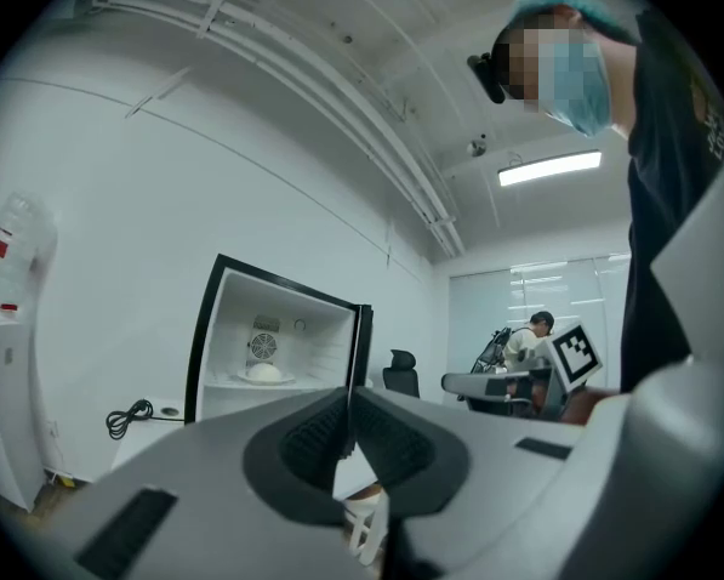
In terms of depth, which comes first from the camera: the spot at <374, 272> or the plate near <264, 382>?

plate near <264, 382>

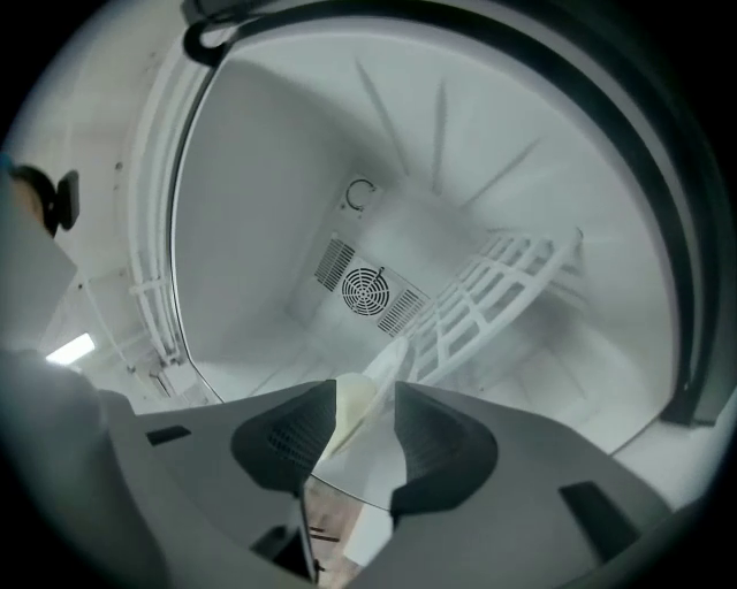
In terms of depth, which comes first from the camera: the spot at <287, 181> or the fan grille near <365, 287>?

spot at <287, 181>

